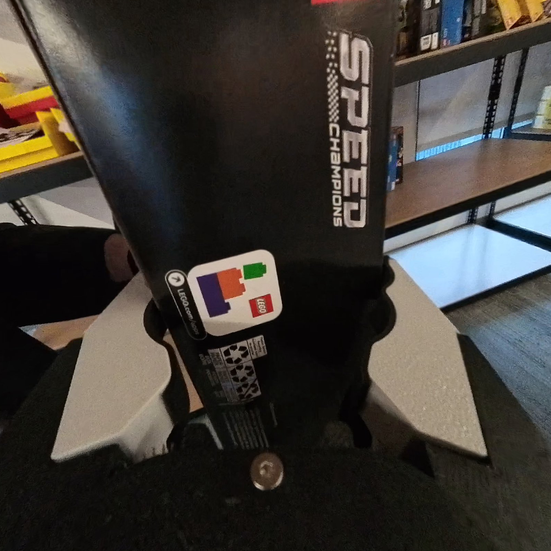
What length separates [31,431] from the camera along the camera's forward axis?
0.059 metres

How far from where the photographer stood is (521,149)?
1.430 metres

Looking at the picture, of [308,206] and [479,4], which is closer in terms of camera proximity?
[308,206]

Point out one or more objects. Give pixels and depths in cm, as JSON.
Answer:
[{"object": "box", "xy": [209, 109], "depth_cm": 7.3}, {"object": "white square sticker", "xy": [235, 292], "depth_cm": 9.7}, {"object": "dark sleeve", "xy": [23, 269], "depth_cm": 30.6}]

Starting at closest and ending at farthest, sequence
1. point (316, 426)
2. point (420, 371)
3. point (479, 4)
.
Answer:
point (420, 371), point (316, 426), point (479, 4)

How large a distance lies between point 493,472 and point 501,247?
7.167 ft

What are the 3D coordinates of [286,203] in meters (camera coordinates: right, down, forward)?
(0.003, -0.023, 0.090)

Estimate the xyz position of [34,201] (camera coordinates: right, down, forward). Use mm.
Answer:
(-1078, -330, 1228)

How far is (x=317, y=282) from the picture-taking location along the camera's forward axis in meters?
0.105

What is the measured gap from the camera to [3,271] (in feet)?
0.987

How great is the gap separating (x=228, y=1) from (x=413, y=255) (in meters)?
2.038

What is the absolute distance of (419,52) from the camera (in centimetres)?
91.5

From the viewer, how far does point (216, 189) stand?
82mm

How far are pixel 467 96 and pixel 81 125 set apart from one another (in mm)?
2234

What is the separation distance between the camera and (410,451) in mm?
61

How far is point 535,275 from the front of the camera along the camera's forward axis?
1537 mm

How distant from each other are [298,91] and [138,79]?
0.041m

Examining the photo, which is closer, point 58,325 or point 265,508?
point 265,508
